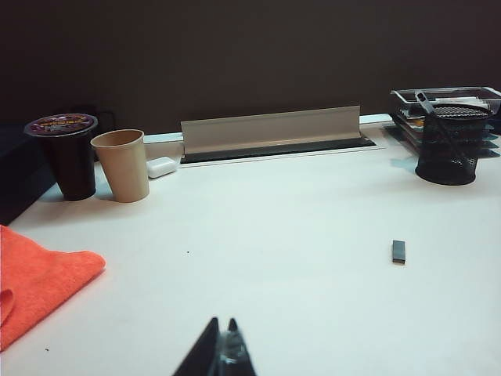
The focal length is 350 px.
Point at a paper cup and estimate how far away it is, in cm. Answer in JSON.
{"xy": [121, 164], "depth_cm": 50.3}
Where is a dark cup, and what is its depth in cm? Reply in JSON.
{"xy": [66, 155], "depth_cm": 50.5}
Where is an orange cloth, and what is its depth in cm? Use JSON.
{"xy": [35, 277], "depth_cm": 37.8}
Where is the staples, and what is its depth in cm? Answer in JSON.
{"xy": [399, 252], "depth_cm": 38.3}
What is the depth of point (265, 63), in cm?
70.7
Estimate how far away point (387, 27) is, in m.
0.696
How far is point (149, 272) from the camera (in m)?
0.390
